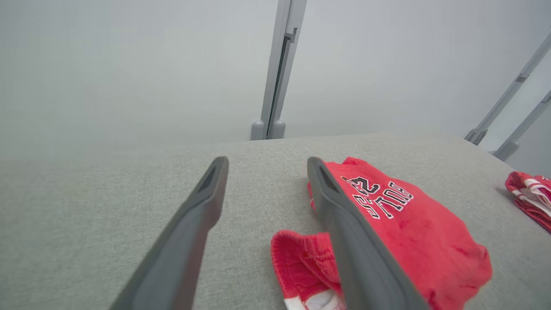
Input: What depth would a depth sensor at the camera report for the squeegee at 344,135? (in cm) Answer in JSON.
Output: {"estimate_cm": null}
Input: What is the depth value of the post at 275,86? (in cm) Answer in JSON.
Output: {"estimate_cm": 59.5}
